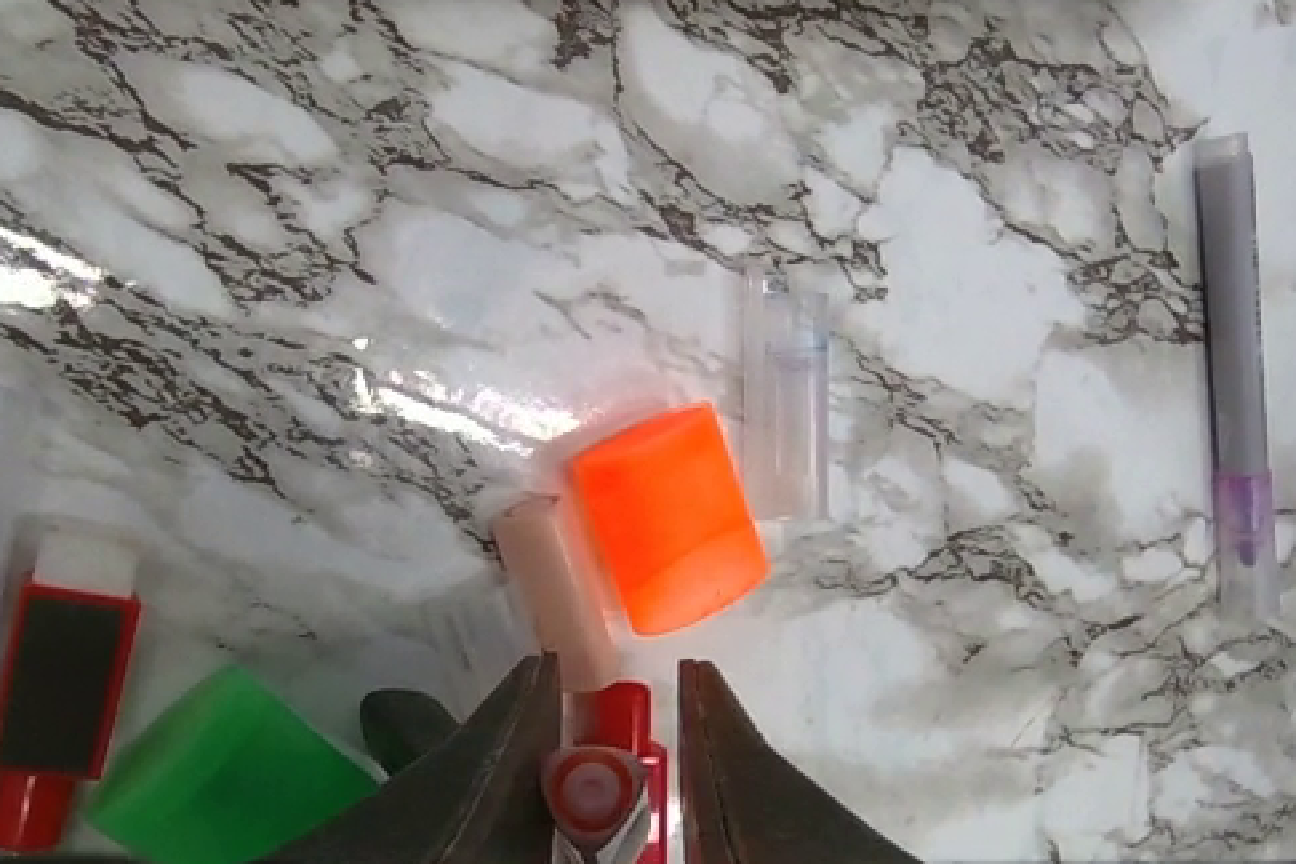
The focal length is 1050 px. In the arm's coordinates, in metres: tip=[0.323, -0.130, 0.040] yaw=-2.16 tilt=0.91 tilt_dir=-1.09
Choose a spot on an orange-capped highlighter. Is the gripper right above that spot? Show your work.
Orange-capped highlighter: at (662, 500)
Spot straight below the gripper: (573, 666)
Offset right in the image ~ 0.015 m
Offset up in the image ~ 0.026 m
Image right, in the arm's axes = (cos(yaw), sin(yaw)) = (cos(-2.16), sin(-2.16)) = (-0.556, -0.831)
Image up, in the arm's axes = (-sin(yaw), cos(yaw)) = (0.831, -0.556)
Move = offset right * image right + offset up * image up = 0.015 * (-0.556, -0.831) + 0.026 * (0.831, -0.556) = (0.013, -0.027) m
Target = tip + move = (0.323, -0.130) + (0.013, -0.027) = (0.336, -0.157) m
Distance to move = sqrt(0.013**2 + (-0.027)**2) = 0.030 m
Lined up (within 0.02 m)? 0.030 >= 0.02, so no
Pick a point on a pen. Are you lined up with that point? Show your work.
Pen: at (1225, 156)
Spot straight below the gripper: (573, 666)
Offset right in the image ~ 0.166 m
Offset up in the image ~ 0.100 m
Image right, in the arm's axes = (cos(yaw), sin(yaw)) = (cos(-2.16), sin(-2.16)) = (-0.556, -0.831)
Image up, in the arm's axes = (-sin(yaw), cos(yaw)) = (0.831, -0.556)
Move = offset right * image right + offset up * image up = 0.166 * (-0.556, -0.831) + 0.100 * (0.831, -0.556) = (-0.009, -0.194) m
Target = tip + move = (0.323, -0.130) + (-0.009, -0.194) = (0.314, -0.324) m
Distance to move = sqrt((-0.009)**2 + (-0.194)**2) = 0.194 m
Lined up (within 0.02 m)? 0.194 >= 0.02, so no
